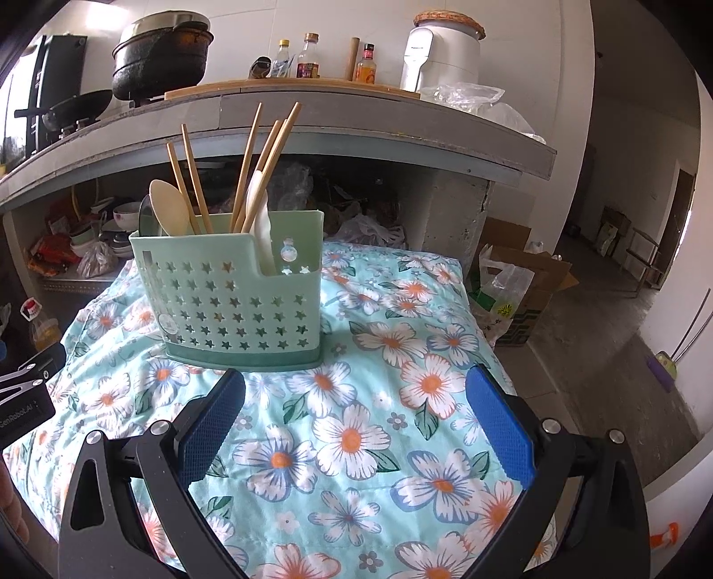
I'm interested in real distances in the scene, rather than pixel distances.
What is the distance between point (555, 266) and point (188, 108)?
3.642ft

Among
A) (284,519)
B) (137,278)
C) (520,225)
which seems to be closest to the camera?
(284,519)

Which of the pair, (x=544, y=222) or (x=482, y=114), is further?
(x=544, y=222)

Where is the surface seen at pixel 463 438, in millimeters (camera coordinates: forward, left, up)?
(206, -98, -128)

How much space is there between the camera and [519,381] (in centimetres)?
90.6

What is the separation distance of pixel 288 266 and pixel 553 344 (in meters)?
1.42

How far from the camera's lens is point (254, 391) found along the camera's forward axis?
0.23 meters

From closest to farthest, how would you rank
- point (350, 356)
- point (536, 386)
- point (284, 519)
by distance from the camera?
point (284, 519) → point (350, 356) → point (536, 386)

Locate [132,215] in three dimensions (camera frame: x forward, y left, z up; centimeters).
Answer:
(58.2, 64.5, 22.9)

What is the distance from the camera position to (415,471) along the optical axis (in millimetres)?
180

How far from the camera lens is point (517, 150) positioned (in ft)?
1.24

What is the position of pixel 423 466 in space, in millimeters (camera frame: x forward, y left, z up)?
(185, -57, -139)

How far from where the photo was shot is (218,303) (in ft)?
0.70

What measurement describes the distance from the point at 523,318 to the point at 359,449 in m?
1.02

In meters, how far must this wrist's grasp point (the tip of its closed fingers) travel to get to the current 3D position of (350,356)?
0.15

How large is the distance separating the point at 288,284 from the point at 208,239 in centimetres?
7.2

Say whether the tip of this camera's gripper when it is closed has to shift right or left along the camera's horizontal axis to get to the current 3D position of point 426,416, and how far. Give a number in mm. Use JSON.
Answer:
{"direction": "right", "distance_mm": 66}

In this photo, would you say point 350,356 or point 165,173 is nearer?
point 350,356

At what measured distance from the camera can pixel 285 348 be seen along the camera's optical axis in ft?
0.82

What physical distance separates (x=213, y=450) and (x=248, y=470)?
140mm

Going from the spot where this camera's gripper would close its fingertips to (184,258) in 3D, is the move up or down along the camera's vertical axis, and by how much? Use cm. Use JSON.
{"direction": "up", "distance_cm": 6.5}

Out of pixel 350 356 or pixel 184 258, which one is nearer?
pixel 184 258

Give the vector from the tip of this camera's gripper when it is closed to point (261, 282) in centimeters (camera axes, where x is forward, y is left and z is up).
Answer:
(7.7, 7.3, 4.6)

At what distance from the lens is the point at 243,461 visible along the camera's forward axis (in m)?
0.18

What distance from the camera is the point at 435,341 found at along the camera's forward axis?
0.964ft

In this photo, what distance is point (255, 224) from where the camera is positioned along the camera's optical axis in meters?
0.19

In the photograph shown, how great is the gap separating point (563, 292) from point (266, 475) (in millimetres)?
2216
